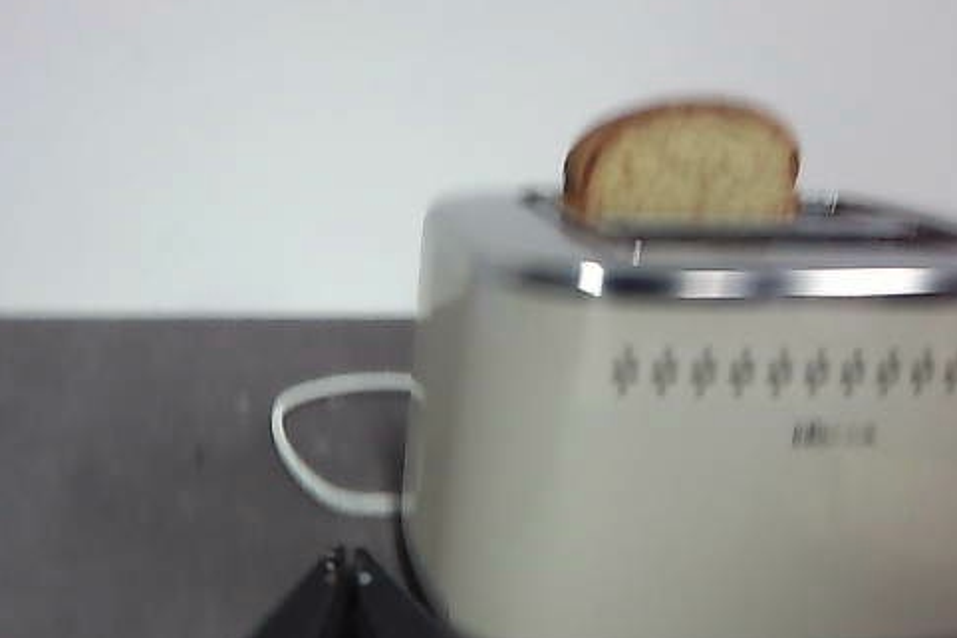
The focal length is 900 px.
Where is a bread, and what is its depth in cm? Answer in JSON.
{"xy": [682, 158], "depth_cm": 36.7}
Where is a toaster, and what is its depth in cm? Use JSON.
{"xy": [685, 436], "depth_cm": 31.6}
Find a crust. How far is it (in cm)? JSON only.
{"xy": [580, 158], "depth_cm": 37.7}
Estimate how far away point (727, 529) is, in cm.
33.5
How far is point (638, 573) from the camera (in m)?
0.341
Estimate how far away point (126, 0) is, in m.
0.686
